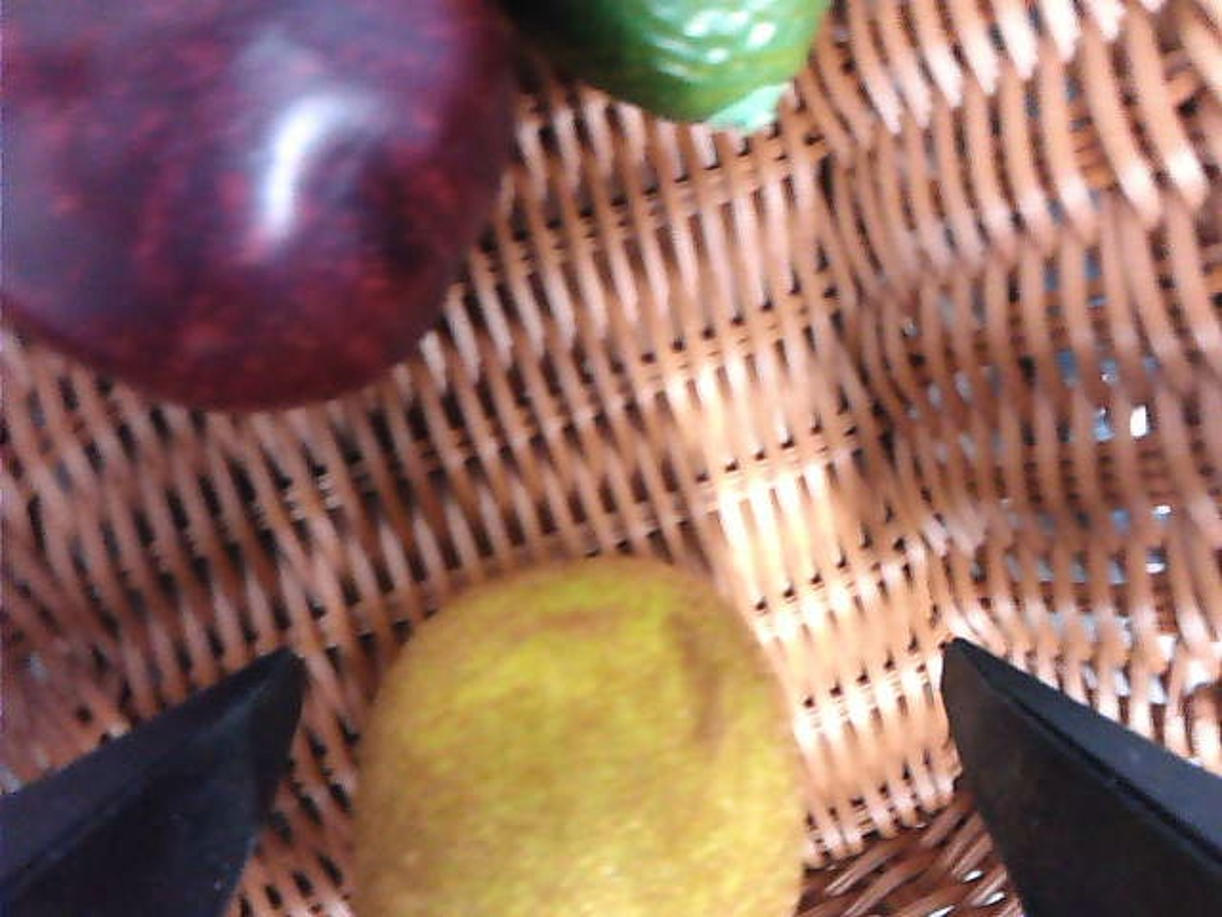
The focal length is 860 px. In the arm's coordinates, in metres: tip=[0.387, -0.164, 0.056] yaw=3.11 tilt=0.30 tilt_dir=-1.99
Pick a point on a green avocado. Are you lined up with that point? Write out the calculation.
Green avocado: at (715, 62)
Going straight down, the gripper lands at: (632, 668)
Error right in the image ~ 0.007 m
Error up in the image ~ 0.076 m
Image right, in the arm's axes = (cos(yaw), sin(yaw)) = (cos(3.11), sin(3.11)) = (-1.000, 0.032)
Image up, in the arm's axes = (-sin(yaw), cos(yaw)) = (-0.032, -1.000)
Move = error right * image right + error up * image up = 0.007 * (-1.000, 0.032) + 0.076 * (-0.032, -1.000) = (-0.009, -0.076) m
New position = tip + move = (0.387, -0.164) + (-0.009, -0.076) = (0.378, -0.240) m
Length of the move = sqrt((-0.009)**2 + (-0.076)**2) = 0.077 m
Lined up (within 0.02 m)? 0.077 >= 0.02, so no
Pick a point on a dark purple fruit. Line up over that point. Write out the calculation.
Dark purple fruit: at (252, 182)
Going straight down, the gripper lands at: (632, 668)
Error right in the image ~ -0.038 m
Error up in the image ~ 0.058 m
Image right, in the arm's axes = (cos(yaw), sin(yaw)) = (cos(3.11), sin(3.11)) = (-1.000, 0.032)
Image up, in the arm's axes = (-sin(yaw), cos(yaw)) = (-0.032, -1.000)
Move = error right * image right + error up * image up = -0.038 * (-1.000, 0.032) + 0.058 * (-0.032, -1.000) = (0.036, -0.059) m
New position = tip + move = (0.387, -0.164) + (0.036, -0.059) = (0.423, -0.223) m
Length of the move = sqrt(0.036**2 + (-0.059)**2) = 0.069 m
Lined up already (within 0.02 m)? 0.069 >= 0.02, so no
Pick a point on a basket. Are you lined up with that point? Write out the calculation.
Basket: at (871, 362)
Going straight down, the gripper lands at: (632, 668)
Error right in the image ~ 0.042 m
Error up in the image ~ 0.044 m
Image right, in the arm's axes = (cos(yaw), sin(yaw)) = (cos(3.11), sin(3.11)) = (-1.000, 0.032)
Image up, in the arm's axes = (-sin(yaw), cos(yaw)) = (-0.032, -1.000)
Move = error right * image right + error up * image up = 0.042 * (-1.000, 0.032) + 0.044 * (-0.032, -1.000) = (-0.043, -0.043) m
New position = tip + move = (0.387, -0.164) + (-0.043, -0.043) = (0.344, -0.207) m
Length of the move = sqrt((-0.043)**2 + (-0.043)**2) = 0.061 m
Lined up (within 0.02 m)? 0.061 >= 0.02, so no
